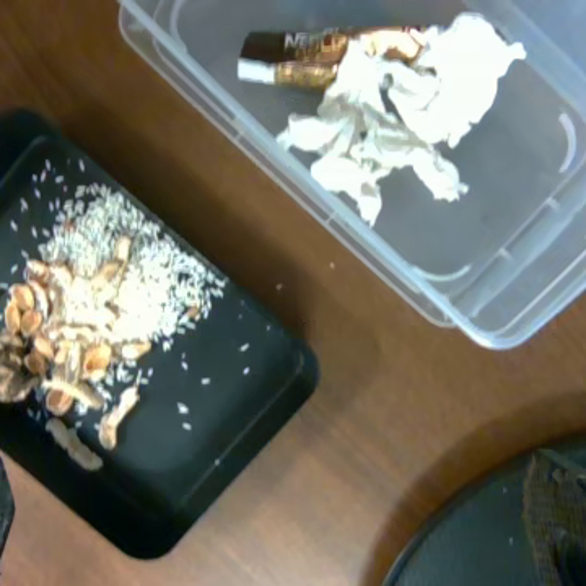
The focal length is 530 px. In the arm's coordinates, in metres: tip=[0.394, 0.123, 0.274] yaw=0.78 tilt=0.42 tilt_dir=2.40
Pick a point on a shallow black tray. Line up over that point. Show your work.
Shallow black tray: at (170, 469)
Going straight down, the gripper lands at: (279, 328)
Gap right in the image ≈ -0.077 m
Gap up in the image ≈ -0.105 m
Image right, in the arm's axes = (cos(yaw), sin(yaw)) = (cos(0.78), sin(0.78)) = (0.711, 0.703)
Image up, in the arm's axes = (-sin(yaw), cos(yaw)) = (-0.703, 0.711)
Move = gap right × image right + gap up × image up = -0.077 × (0.711, 0.703) + (-0.105) × (-0.703, 0.711) = (0.019, -0.129) m
New position = tip + move = (0.394, 0.123) + (0.019, -0.129) = (0.413, -0.006) m
Length of the move = √(0.019² + (-0.129)²) = 0.130 m
Lined up already (within 0.02 m)? 0.130 ≥ 0.02, so no
